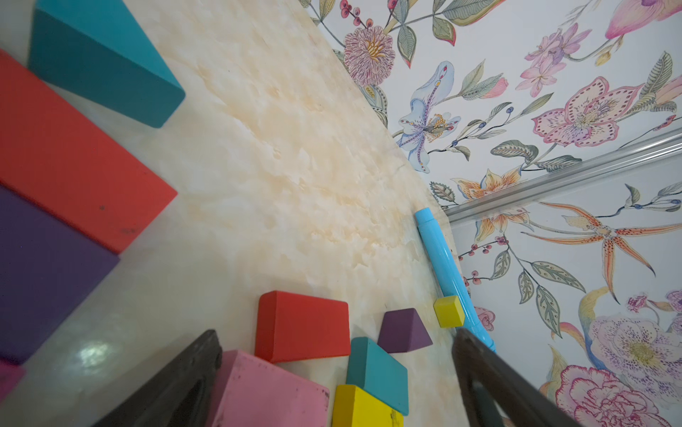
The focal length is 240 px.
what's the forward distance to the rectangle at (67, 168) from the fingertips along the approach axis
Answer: 0.009 m
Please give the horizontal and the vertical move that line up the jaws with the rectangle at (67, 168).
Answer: left 0.084 m, up 0.065 m
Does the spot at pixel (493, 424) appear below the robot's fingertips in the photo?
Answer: yes
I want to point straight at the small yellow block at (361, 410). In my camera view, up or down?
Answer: down
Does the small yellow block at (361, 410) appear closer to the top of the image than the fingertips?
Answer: no
